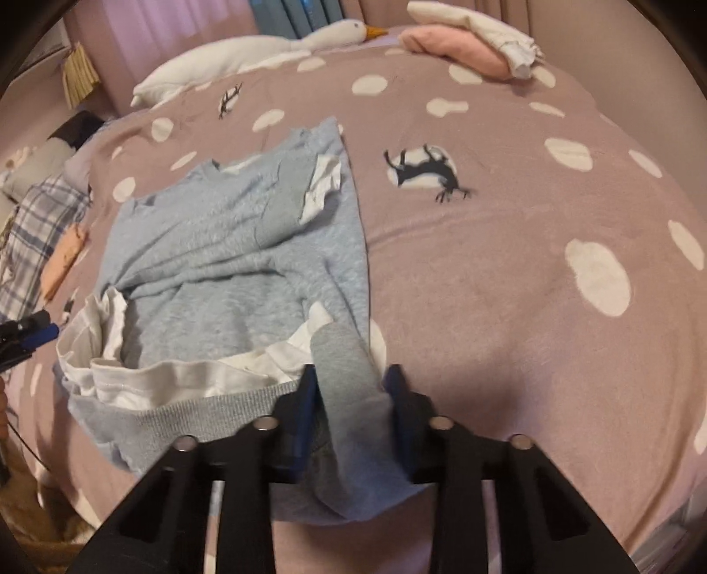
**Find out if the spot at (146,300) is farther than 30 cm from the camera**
no

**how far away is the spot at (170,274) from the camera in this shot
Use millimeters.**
205 mm

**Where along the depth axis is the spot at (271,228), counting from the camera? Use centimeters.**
19.1 cm

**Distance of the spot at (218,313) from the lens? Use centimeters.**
17.4 cm

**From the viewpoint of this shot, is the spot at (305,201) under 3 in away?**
no

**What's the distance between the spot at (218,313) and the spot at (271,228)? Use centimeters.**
7.2 cm

